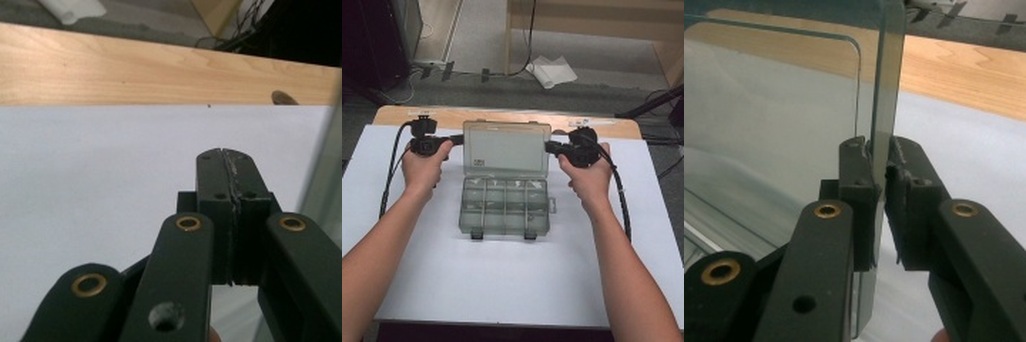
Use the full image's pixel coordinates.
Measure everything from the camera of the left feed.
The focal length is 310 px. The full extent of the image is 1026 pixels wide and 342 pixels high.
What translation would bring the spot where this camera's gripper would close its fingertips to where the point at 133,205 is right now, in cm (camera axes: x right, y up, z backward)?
(-3.9, -1.4, -7.0)

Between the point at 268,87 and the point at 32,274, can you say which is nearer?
the point at 32,274

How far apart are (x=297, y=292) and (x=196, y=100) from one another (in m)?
0.256

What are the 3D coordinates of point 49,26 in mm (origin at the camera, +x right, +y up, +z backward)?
(-489, 583, -1262)

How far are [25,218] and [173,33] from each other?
158.9 cm

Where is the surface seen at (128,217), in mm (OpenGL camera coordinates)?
(-23, -26, -176)

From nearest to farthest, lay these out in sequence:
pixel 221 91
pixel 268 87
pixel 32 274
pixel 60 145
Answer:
pixel 32 274, pixel 60 145, pixel 221 91, pixel 268 87

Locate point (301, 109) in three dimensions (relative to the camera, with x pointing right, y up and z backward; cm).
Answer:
(14.5, 6.9, -33.3)

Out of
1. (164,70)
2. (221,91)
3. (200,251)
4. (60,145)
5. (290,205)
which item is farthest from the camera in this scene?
(221,91)

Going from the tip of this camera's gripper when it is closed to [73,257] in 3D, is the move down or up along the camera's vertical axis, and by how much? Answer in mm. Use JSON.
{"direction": "down", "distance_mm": 36}

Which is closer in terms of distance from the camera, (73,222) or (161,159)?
(73,222)

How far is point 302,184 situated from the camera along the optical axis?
260 millimetres

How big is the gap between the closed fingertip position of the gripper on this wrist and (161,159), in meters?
0.102

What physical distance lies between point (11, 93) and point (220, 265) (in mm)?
194

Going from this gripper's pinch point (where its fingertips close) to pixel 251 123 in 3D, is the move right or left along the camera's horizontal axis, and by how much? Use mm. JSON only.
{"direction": "right", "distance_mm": 57}

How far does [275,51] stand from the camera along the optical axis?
4.221 feet

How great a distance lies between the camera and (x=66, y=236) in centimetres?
15.7

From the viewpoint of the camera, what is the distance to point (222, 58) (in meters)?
0.361

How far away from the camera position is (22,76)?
0.738 ft

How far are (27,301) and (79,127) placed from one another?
0.337 feet

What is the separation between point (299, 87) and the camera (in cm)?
40.6

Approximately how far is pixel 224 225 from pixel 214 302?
0.105 meters

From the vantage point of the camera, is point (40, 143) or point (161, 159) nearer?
point (40, 143)

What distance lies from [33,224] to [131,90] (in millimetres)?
151

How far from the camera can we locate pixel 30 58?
0.776 feet

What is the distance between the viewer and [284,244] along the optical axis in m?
0.065

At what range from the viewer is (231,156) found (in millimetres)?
118
